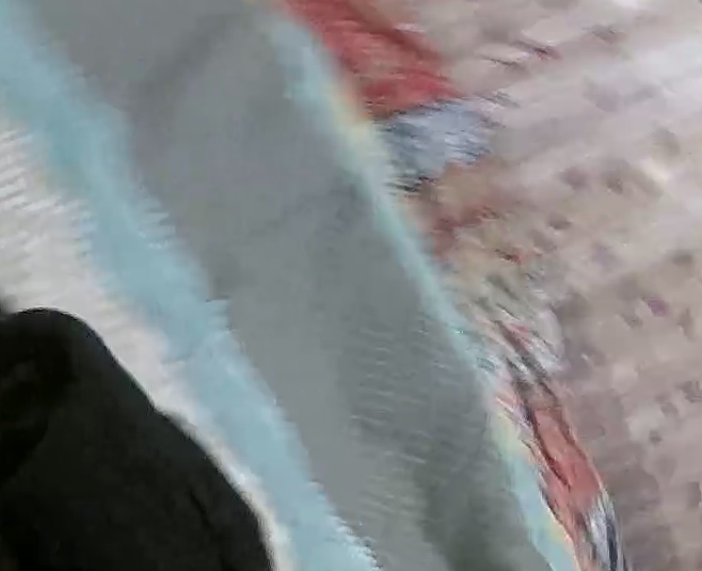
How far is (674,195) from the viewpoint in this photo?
1.34 metres

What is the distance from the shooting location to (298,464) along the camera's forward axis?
1.571 feet

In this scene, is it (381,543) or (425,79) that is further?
(425,79)

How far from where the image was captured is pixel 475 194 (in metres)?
1.09

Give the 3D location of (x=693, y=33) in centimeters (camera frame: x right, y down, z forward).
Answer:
(61.5, -44.8, 125.3)

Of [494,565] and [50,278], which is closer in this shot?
[50,278]

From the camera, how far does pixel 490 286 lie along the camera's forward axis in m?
1.11

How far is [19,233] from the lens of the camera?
1.012 ft

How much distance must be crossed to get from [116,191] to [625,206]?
1.11 meters

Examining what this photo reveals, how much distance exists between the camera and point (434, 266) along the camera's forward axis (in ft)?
2.43

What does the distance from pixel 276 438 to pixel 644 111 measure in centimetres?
108.1

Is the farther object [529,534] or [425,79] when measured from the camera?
[425,79]

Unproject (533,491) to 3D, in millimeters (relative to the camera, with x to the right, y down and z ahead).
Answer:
(190, 199, 769)

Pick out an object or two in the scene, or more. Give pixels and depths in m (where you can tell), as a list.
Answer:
- pants (111,513)
- curtain (688,45): 1.260 m

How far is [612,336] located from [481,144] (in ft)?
1.69

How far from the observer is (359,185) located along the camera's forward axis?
0.68 meters

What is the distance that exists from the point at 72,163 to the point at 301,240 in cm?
25.8

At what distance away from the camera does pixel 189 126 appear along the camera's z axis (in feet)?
1.82
